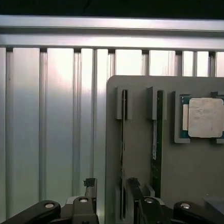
[request] From where this photo was taken, how far away is the ram @ x=123, y=146 (inches)?
[reply] around 8.7 inches
[request] What's the 3D distance the ram @ x=123, y=146 to the grey holder tray @ x=190, y=166 (inches)?
[reply] around 3.3 inches
[request] Next, the distance between the spot at pixel x=7, y=146 and the spot at pixel x=194, y=199. (Unit: inches)
[reply] around 8.9 inches
[request] i need the depth for the grey holder tray @ x=190, y=166
(Unit: inches)
[reply] around 9.3 inches
